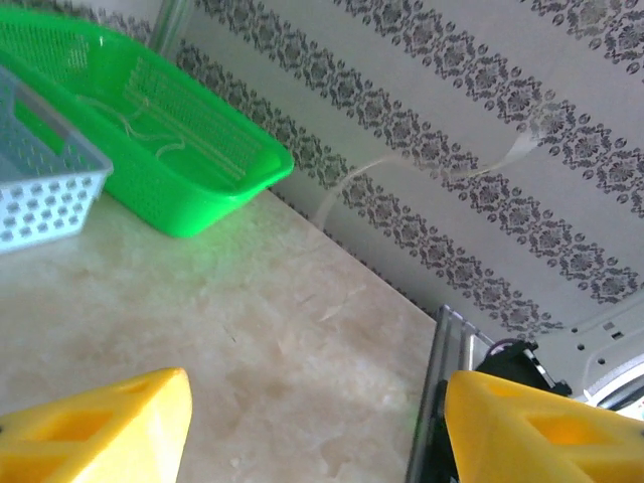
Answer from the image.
The sideways correction needed to align the end effector with the light blue basket located at (50, 190) is 221mm to the left.
The light blue basket located at (50, 190) sits 324mm from the camera.
